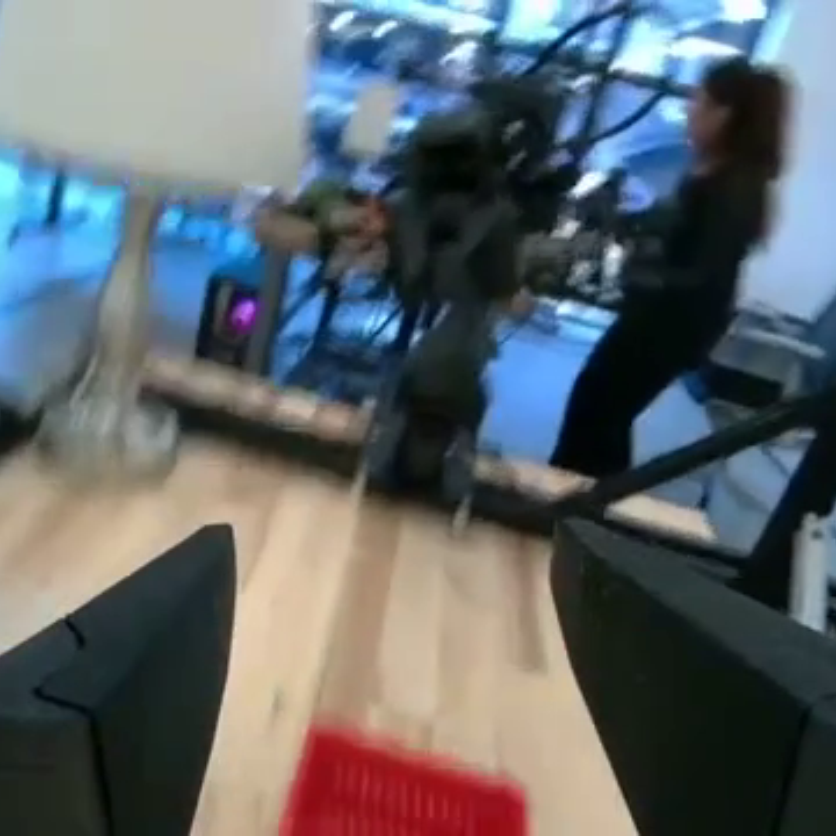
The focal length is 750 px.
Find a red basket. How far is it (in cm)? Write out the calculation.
Pixel: (370, 790)
Edge pixels: (296, 782), (500, 782)
Size in the image = 500 − 296 = 204 px
Physical size ≈ 10.3 cm
Distance = focal length × physical size / size in the image = 750 × 10.3 / 204 = 37.9 cm
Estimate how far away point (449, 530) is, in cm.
75.5
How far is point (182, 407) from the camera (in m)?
0.826
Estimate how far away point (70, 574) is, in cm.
55.4
